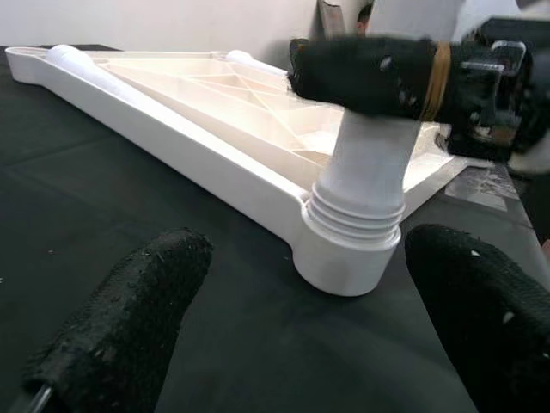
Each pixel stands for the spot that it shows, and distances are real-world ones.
Quick check: how far is pixel (448, 253) from pixel (227, 200)? A rough figure will do. Tell me briefly.
Straight-line distance, pixel (448, 253) to pixel (227, 200): 8 inches.
What depth would a depth sensor at the camera report for pixel (237, 280)? A rough figure will do. Tell me briefly.
The camera is separated from pixel (237, 280) by 9 inches.
Can you see whether pixel (362, 348) or pixel (81, 160) is farther from the camera? Answer in a sentence.
Between pixel (362, 348) and pixel (81, 160), the object deeper in the scene is pixel (81, 160).
What distance separates pixel (134, 142) from pixel (174, 219)? A rough figure will do. Tell me briefly.
Pixel (134, 142) and pixel (174, 219) sit about 5 inches from each other.
